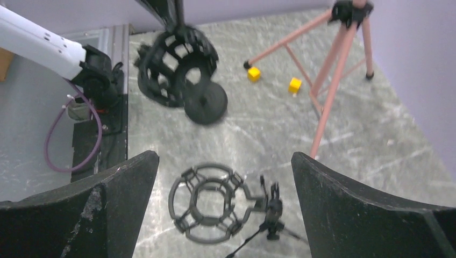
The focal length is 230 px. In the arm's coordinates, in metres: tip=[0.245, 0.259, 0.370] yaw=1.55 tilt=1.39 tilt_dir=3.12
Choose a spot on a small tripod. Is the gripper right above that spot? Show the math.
Small tripod: at (272, 225)
Where the gripper would land: (227, 204)
Error right in the picture ~ 0.072 m
Error up in the picture ~ -0.009 m
Picture right, in the arm's axes = (cos(yaw), sin(yaw)) = (cos(1.55), sin(1.55)) = (0.021, 1.000)
Picture up, in the arm's axes = (-sin(yaw), cos(yaw)) = (-1.000, 0.021)
Move = error right * picture right + error up * picture up = 0.072 * (0.021, 1.000) + (-0.009) * (-1.000, 0.021) = (0.011, 0.072) m
Goal = tip + move = (0.245, 0.259) + (0.011, 0.072) = (0.256, 0.331) m
Distance to move = sqrt(0.011**2 + 0.072**2) = 0.073 m
Lined up (within 0.02 m)? 0.073 >= 0.02, so no
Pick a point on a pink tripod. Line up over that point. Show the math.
Pink tripod: at (342, 38)
Where the gripper would land: (227, 204)
Error right in the picture ~ 0.203 m
Error up in the picture ~ 0.287 m
Picture right, in the arm's axes = (cos(yaw), sin(yaw)) = (cos(1.55), sin(1.55)) = (0.021, 1.000)
Picture up, in the arm's axes = (-sin(yaw), cos(yaw)) = (-1.000, 0.021)
Move = error right * picture right + error up * picture up = 0.203 * (0.021, 1.000) + 0.287 * (-1.000, 0.021) = (-0.283, 0.209) m
Goal = tip + move = (0.245, 0.259) + (-0.283, 0.209) = (-0.038, 0.468) m
Distance to move = sqrt((-0.283)**2 + 0.209**2) = 0.352 m
Lined up to begin with (within 0.02 m)? 0.352 >= 0.02, so no
